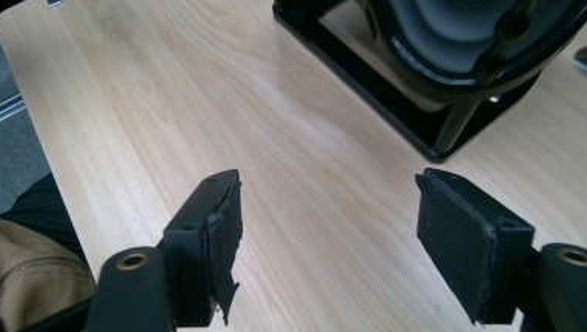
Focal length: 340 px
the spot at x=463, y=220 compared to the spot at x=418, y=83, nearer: The spot at x=463, y=220.
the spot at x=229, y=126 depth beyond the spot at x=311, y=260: 0.067m.
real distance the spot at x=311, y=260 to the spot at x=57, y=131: 0.314m.
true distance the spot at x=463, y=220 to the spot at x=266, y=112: 0.292m.
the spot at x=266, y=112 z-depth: 0.352m.
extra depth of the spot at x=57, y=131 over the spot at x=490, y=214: 0.304m.
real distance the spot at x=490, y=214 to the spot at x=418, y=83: 0.162m.
